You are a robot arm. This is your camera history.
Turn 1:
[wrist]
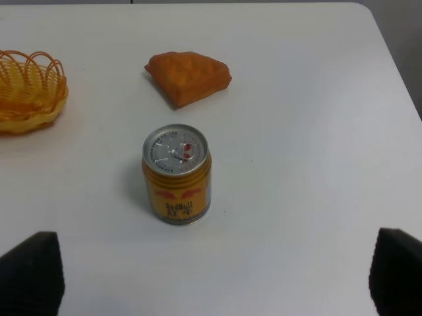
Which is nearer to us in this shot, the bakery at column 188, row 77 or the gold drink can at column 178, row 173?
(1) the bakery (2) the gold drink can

2

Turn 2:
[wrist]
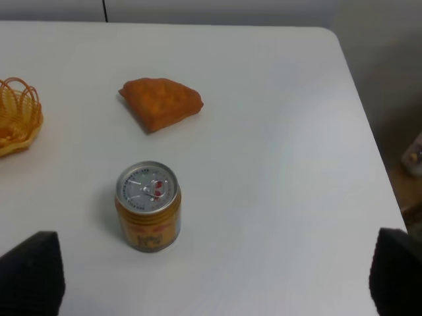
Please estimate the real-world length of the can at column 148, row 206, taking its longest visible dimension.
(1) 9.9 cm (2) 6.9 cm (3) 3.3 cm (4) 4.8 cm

1

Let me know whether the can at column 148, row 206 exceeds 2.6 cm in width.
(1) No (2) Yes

2

